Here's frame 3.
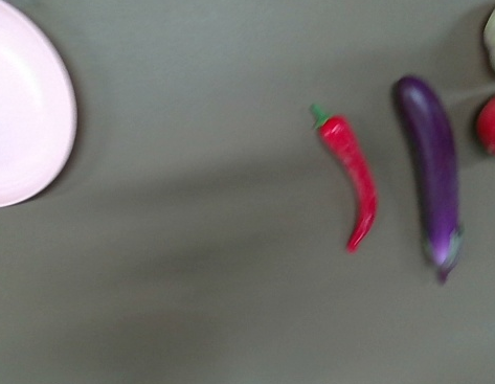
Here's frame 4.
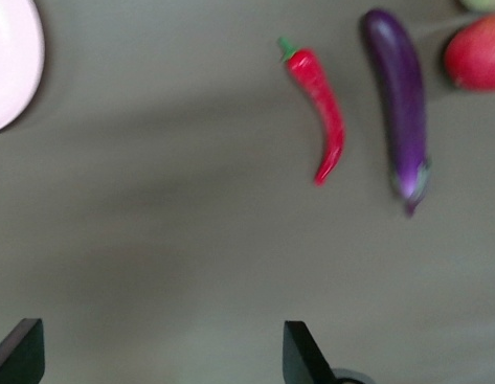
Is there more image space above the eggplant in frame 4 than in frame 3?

no

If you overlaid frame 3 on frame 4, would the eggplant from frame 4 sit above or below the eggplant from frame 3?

above

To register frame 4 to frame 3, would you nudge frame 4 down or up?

down

